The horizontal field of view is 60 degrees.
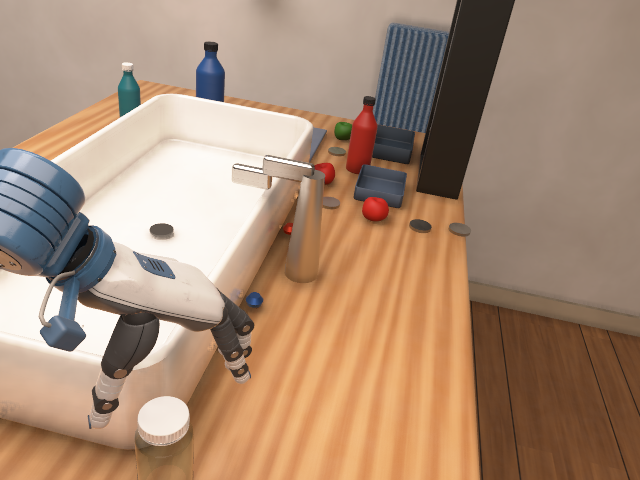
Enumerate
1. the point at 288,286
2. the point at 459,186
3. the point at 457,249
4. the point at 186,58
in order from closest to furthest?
the point at 288,286, the point at 457,249, the point at 459,186, the point at 186,58

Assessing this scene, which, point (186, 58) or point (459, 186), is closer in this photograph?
point (459, 186)

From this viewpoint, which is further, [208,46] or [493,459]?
[493,459]

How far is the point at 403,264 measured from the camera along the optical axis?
1245 mm

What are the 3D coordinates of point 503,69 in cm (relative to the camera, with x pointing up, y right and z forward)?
(67.3, 72.4, 218.7)

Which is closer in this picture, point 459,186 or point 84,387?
point 84,387

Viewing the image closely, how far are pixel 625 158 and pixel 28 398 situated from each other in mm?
2304

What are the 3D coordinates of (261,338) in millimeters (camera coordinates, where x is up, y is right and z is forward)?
(-175, -104, 983)

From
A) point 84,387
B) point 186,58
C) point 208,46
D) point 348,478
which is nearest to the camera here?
point 84,387

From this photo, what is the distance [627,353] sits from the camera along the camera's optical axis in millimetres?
2527

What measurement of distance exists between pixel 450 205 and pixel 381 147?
0.319 m

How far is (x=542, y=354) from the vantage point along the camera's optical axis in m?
2.447

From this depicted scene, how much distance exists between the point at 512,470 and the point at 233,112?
1.506 m

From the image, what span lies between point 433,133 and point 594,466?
136.6 cm

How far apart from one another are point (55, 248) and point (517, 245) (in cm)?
238.0

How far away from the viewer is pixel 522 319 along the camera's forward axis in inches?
104.21

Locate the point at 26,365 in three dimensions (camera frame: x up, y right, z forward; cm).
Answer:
(-16.0, -37.3, 70.5)

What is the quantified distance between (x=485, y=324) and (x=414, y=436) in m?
1.849

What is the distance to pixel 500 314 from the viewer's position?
2.659 metres

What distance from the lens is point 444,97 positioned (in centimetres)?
143.0

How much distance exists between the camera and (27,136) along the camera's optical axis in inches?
109.40

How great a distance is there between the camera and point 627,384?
235.0cm

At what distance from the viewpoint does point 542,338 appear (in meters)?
2.543
